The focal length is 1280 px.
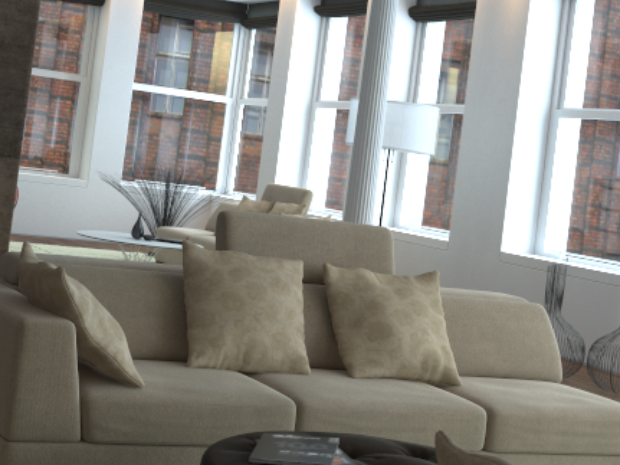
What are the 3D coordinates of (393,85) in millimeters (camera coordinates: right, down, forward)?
(783, -1382, 12052)

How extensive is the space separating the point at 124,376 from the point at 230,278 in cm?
78

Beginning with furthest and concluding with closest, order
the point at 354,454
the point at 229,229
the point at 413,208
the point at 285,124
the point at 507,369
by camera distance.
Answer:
the point at 285,124 → the point at 413,208 → the point at 507,369 → the point at 229,229 → the point at 354,454

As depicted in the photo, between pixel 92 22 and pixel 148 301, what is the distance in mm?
10236

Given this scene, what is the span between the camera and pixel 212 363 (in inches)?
182

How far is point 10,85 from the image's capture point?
683 centimetres

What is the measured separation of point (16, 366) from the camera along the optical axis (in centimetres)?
387

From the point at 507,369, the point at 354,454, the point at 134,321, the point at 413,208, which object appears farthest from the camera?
the point at 413,208

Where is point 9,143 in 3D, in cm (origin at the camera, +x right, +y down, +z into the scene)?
(-164, -48, 687)

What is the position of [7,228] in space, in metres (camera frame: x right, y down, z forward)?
(-1.66, -0.02, 6.92)

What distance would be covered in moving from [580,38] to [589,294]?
83.9 inches

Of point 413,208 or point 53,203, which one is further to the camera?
point 53,203

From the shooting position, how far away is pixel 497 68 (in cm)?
1048

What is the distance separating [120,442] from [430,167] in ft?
26.2

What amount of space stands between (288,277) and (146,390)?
0.95 metres

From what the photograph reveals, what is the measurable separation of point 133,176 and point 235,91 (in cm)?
165

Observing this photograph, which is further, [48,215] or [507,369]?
[48,215]

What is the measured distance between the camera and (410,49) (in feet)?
39.7

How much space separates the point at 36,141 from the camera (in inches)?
559

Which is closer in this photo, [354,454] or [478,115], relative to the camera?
[354,454]

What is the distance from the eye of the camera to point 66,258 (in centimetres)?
476

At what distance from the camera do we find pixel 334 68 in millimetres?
13480

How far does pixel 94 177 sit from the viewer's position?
14.2 metres
